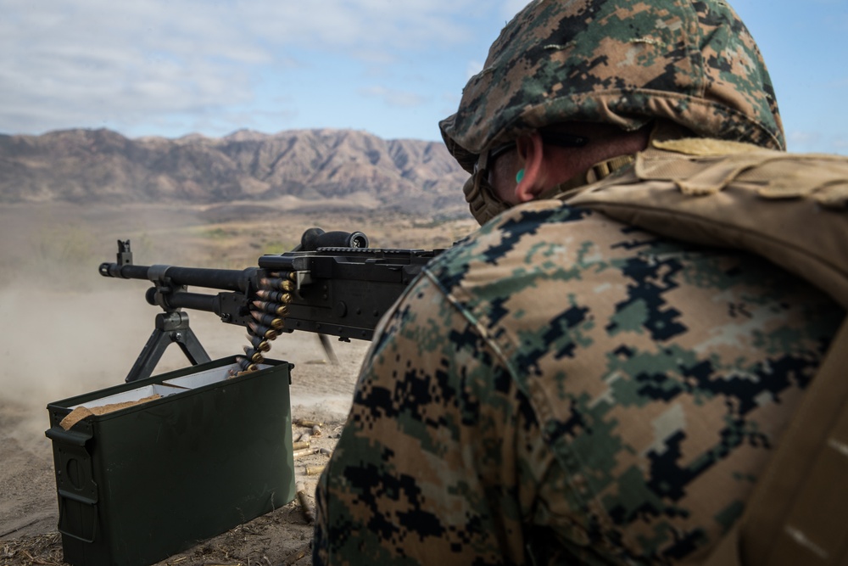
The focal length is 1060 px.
How far does the machine gun lie from the point of view of this shot?
Options: 0.9 m | 0.6 m | 1.8 m | 1.3 m
-> 1.8 m
Estimate the distance between the camera and the gun barrel.
Options: 2.1 m | 7.1 m | 3.9 m
-> 2.1 m
Am I right that the gun barrel is wider than 0.054 m?
Options: Yes | No
-> No
